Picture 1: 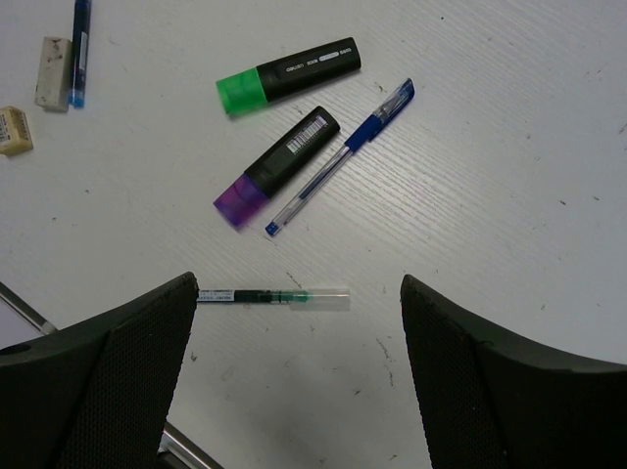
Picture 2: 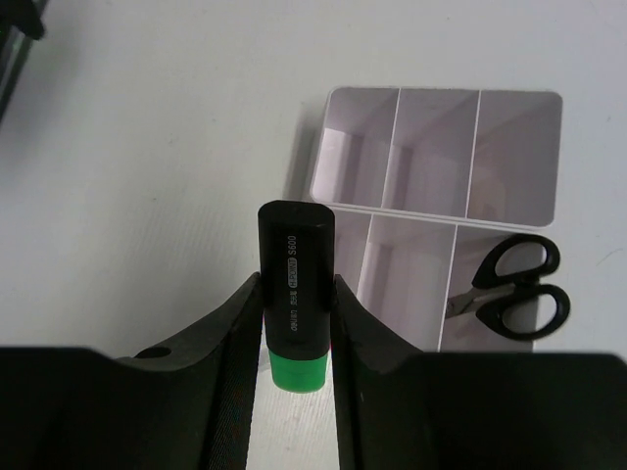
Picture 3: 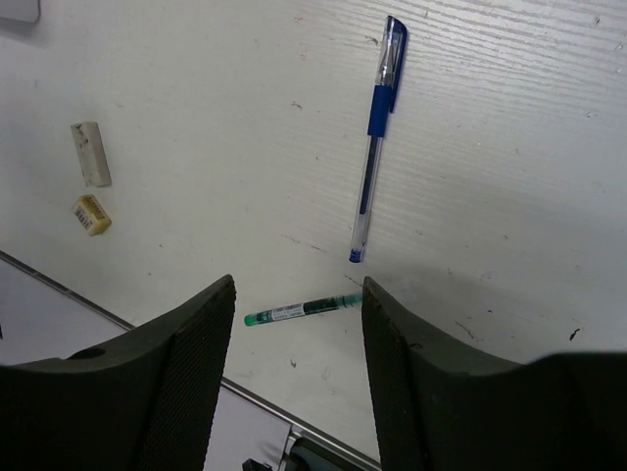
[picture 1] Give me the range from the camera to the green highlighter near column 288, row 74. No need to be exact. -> Roughly 272 mm from the viewpoint.
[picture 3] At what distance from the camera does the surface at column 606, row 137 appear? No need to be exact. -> It's about 193 mm away.
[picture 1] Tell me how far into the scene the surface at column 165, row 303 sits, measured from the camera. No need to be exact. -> Depth: 120 mm.
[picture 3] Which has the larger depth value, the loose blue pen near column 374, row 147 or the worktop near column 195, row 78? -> That's the worktop.
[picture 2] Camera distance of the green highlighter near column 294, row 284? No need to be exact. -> Somewhere near 132 mm.
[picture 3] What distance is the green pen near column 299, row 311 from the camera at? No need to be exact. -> Estimated at 290 mm.
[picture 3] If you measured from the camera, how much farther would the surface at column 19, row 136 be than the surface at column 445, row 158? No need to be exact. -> Around 149 mm, I think.
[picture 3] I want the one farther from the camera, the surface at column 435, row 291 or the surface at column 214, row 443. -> Farther: the surface at column 214, row 443
